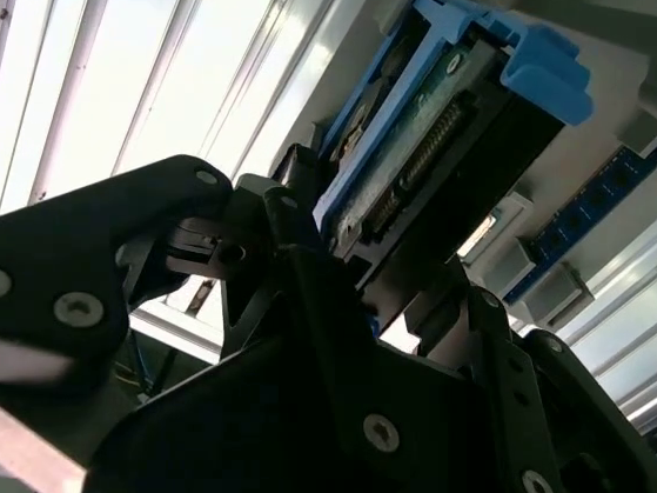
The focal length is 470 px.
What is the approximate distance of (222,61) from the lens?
24.1 centimetres

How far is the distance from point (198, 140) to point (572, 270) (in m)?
0.239

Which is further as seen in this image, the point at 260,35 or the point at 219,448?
the point at 260,35

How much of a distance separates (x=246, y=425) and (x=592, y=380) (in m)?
0.083

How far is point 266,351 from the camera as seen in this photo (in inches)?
3.08

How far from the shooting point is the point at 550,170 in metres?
0.254

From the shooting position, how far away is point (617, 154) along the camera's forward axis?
24.5cm

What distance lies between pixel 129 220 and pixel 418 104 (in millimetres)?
75

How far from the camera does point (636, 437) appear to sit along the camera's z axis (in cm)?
9.5

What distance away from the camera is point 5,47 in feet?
0.803

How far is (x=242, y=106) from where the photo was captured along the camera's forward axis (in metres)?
0.254

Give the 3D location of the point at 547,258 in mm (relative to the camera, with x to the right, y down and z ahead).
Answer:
(124, 7, 262)

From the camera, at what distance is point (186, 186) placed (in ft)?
0.321

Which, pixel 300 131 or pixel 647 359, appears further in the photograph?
pixel 647 359

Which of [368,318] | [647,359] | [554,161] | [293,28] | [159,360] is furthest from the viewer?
[159,360]

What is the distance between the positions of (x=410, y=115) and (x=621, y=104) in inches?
6.92

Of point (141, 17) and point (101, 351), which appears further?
point (141, 17)

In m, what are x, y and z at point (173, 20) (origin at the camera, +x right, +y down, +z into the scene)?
(-0.079, -0.114, 0.232)

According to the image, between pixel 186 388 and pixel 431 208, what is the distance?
66 mm

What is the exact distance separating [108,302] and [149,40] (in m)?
0.214

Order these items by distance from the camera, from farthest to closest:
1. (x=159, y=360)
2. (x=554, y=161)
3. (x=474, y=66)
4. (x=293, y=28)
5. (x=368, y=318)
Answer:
1. (x=159, y=360)
2. (x=554, y=161)
3. (x=293, y=28)
4. (x=368, y=318)
5. (x=474, y=66)

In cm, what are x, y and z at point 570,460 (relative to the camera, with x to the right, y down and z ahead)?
(4.9, 4.3, 9.4)

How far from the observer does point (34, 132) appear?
0.270 meters
